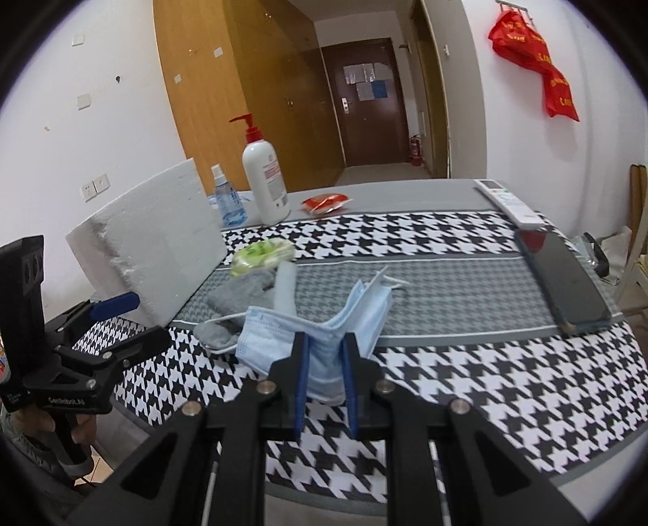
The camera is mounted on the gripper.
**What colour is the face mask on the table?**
Light blue

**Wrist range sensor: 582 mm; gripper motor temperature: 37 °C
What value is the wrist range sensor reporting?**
The wrist range sensor is reporting 582 mm.

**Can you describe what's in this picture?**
A black gripper reaches over a table with a patterned cloth holding a face mask, a phone, a remote control, bottles and a few packets, with wooden cabinets and a door behind.

**What's the camera depth reading for the white remote control at [506, 202]? Use m. Return JSON.**
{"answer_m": 0.294}

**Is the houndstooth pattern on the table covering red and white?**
No, the houndstooth pattern is black and white.

**What distance separates the spot at pixel [423, 169] from the desk at [466, 364]? Use m. Return JSON.**
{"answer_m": 3.469}

